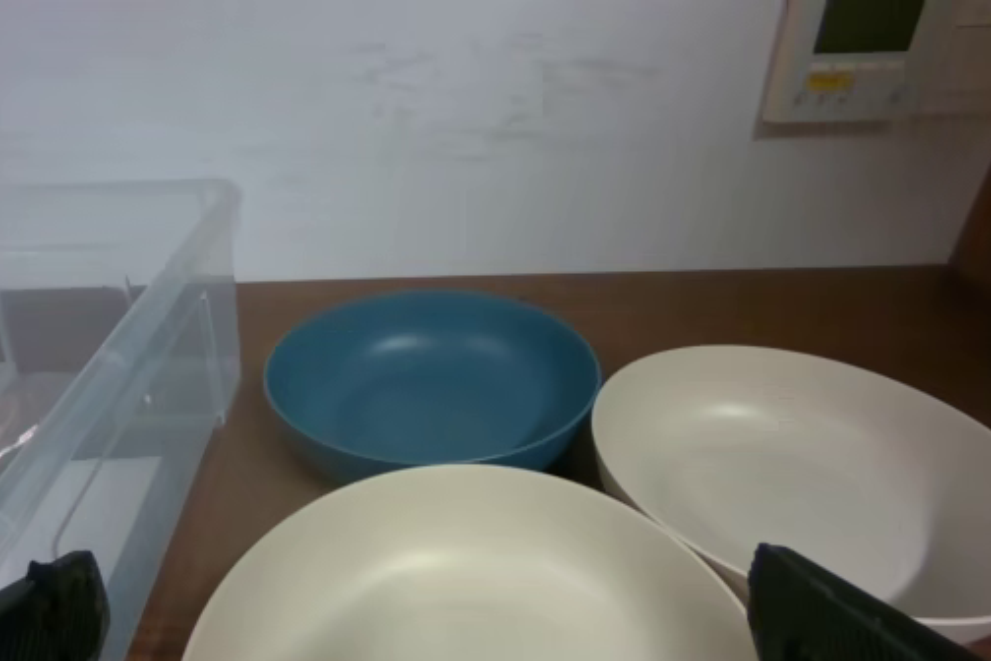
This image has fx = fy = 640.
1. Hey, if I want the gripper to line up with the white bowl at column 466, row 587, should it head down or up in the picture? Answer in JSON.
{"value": "down"}
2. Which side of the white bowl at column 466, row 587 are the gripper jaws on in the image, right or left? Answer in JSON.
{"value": "left"}
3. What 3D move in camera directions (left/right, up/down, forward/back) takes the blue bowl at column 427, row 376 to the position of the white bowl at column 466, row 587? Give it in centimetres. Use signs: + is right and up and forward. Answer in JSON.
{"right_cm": 1.3, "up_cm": -8.9, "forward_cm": -17.1}
